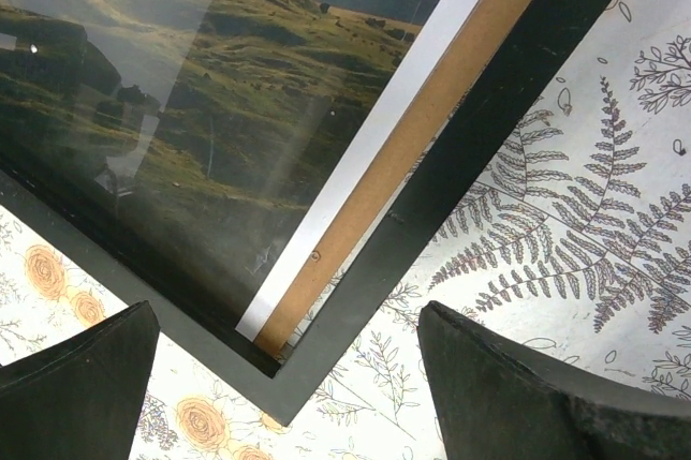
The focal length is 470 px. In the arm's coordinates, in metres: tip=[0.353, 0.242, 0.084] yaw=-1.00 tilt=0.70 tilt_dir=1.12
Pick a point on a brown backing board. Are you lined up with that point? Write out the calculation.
Brown backing board: pixel (409, 130)
Going straight down, the gripper lands at: (352, 250)
Offset right in the picture ≈ 0.023 m
Offset up in the picture ≈ 0.054 m
Picture right, in the arm's axes = (cos(yaw), sin(yaw)) = (cos(-1.00), sin(-1.00)) = (0.540, -0.841)
Picture up, in the arm's axes = (-sin(yaw), cos(yaw)) = (0.841, 0.540)
Move = offset right × picture right + offset up × picture up = 0.023 × (0.540, -0.841) + 0.054 × (0.841, 0.540) = (0.058, 0.010) m
Target = tip + move = (0.353, 0.242) + (0.058, 0.010) = (0.411, 0.252) m
Length of the move = √(0.058² + 0.010²) = 0.059 m
Lined up (within 0.02 m)? 0.059 ≥ 0.02, so no
